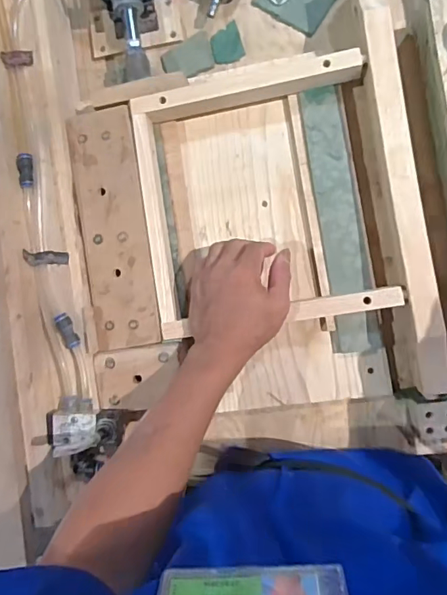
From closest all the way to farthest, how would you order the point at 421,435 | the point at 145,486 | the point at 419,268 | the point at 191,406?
1. the point at 145,486
2. the point at 191,406
3. the point at 419,268
4. the point at 421,435

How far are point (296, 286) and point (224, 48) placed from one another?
0.32 m

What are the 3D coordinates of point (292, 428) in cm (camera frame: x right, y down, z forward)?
(8.3, 15.9, 60.6)

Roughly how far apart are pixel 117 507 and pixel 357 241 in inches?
15.05

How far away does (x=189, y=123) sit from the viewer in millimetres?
594

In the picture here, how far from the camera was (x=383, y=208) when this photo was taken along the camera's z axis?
0.59 m

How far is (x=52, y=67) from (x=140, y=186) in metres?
0.18

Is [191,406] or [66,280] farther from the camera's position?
[66,280]

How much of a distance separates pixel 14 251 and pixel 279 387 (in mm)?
350

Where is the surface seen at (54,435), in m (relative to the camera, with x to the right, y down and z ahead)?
(-0.187, 0.149, 0.526)

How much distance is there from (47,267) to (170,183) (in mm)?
184

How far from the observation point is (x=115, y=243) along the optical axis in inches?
21.62

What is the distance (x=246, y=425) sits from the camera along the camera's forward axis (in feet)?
2.02

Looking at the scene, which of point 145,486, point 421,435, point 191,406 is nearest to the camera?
point 145,486

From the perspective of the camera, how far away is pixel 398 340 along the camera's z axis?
595 millimetres

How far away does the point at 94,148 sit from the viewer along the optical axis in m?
0.55

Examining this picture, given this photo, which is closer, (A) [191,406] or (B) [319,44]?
(A) [191,406]

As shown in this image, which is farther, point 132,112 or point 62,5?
point 62,5

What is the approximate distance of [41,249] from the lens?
54.2 cm

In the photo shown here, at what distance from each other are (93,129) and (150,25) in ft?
0.56

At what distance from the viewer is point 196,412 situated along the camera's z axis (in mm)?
453

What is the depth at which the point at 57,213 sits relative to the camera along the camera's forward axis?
1.775 ft

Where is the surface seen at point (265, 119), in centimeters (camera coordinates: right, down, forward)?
(5.2, -22.6, 58.6)
